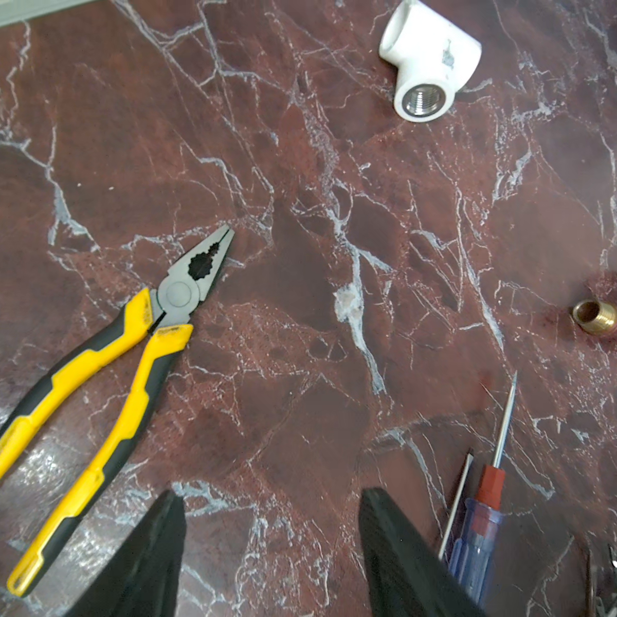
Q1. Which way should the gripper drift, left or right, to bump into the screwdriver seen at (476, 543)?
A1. right

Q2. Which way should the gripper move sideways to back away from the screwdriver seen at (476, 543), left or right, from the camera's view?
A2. left

